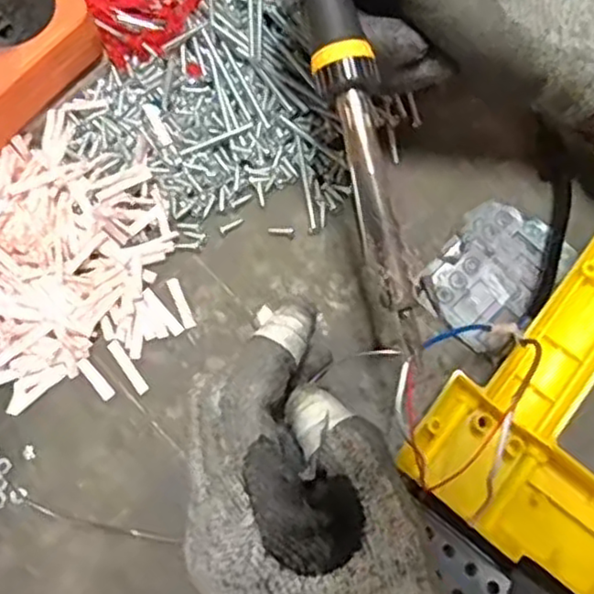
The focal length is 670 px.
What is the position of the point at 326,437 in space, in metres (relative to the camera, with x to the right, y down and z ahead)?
(0.009, 0.044, 0.223)

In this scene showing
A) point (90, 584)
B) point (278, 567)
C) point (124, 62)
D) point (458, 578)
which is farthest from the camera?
point (124, 62)

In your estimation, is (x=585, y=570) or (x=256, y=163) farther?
(x=256, y=163)

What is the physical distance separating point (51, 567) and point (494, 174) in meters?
0.281

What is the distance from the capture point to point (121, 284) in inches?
12.63

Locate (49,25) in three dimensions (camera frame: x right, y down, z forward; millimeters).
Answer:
(-116, -127, 298)

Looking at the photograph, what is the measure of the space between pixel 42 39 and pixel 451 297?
229 mm

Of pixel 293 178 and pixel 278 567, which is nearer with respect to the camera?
pixel 278 567

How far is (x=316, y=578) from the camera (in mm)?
201

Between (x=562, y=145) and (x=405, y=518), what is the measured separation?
22.5 centimetres

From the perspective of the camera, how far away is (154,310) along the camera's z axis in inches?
12.79

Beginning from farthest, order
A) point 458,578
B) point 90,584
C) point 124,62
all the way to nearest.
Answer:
point 124,62 > point 90,584 > point 458,578

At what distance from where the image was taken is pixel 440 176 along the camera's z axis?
35.1cm

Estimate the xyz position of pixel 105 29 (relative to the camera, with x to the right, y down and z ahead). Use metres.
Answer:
(-0.101, -0.141, 0.336)

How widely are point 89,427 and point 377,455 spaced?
15.5 centimetres

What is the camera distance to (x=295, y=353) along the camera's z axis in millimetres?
223

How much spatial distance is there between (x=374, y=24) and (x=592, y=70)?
3.52 inches

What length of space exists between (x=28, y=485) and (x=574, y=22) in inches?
11.94

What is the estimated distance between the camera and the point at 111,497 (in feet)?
1.022

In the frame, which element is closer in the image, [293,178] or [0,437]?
[0,437]

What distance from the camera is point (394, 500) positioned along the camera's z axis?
8.43 inches

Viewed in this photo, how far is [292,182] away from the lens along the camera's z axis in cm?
34.5

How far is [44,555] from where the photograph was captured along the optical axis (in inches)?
11.98
